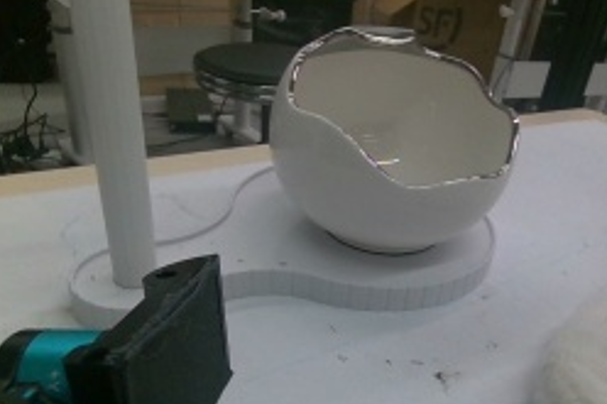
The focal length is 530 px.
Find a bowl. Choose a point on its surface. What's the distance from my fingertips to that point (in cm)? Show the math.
Where the fingertips would meet: at (420, 316), depth ≈ 11.4 cm
Bowl: at (395, 135), depth ≈ 33.7 cm
Ahead = object depth − fingertip depth = 33.7 − 11.4 = 22.3 cm
Right of the fingertips ≈ 0.3 cm
Down from the fingertips ≈ -10.0 cm
Total distance = √(ahead² + right² + down²) = √(22.3² + 0.3² + (-10.0)²) = 24.4 cm
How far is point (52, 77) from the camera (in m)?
2.318
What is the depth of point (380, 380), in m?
0.241
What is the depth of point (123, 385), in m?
0.068
